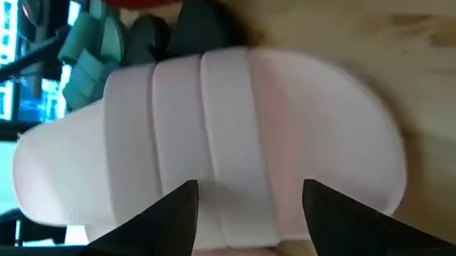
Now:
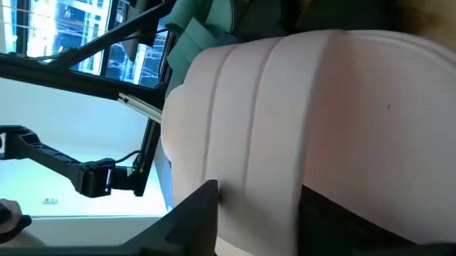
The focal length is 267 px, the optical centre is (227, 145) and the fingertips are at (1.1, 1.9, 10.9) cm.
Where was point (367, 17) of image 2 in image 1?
[214, 37]
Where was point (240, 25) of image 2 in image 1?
[127, 54]
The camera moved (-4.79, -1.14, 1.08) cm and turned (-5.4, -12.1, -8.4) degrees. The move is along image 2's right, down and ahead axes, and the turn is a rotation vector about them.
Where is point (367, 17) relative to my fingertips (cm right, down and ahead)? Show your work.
Same point in image 1: (214, 37)
Lens distortion: small
Without the rotation = (214, 37) rotated by (5.4, 12.1, 8.4) degrees = (290, 8)
Parallax in x = 290 - 367 = -77 px
Pixels from centre = 290 - 227 = 63 px
Depth = (focal length * move right - pixels from centre * move ahead) / parallax = (267 * (-4.79) - 63 * 1.08) / (-77) = (-1278.93 - 68.04) / (-77) = -1346.97 / (-77) = 17.5 cm
Right of the camera: about 9.3 cm
Down from the camera: about -8.5 cm
Offset = (right, down, depth) - fingertips = (9.3, -8.5, 17.5) - (1.1, 1.9, 10.9) = (8.2, -10.4, 6.6) cm
Between the fingers? no
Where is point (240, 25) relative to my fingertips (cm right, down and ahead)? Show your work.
Same point in image 1: (127, 54)
Lens distortion: small
Without the rotation = (127, 54) rotated by (5.4, 12.1, 8.4) degrees = (200, 21)
Parallax in x = 200 - 240 = -40 px
Pixels from centre = 200 - 227 = -27 px
Depth = (focal length * move right - pixels from centre * move ahead) / parallax = (267 * (-4.79) - (-27) * 1.08) / (-40) = (-1278.93 - (-29.16)) / (-40) = -1249.77 / (-40) = 31.2 cm
Right of the camera = (x - centre x) * depth / focal length = (240 - 227) * 31.2 / 267 = 1.5 cm
Down from the camera = (y - centre y) * depth / focal length = (25 - 145) * 31.2 / 267 = -14.0 cm
Offset = (right, down, depth) - fingertips = (1.5, -14.0, 31.2) - (1.1, 1.9, 10.9) = (0.4, -15.9, 20.3) cm
Between the fingers? no
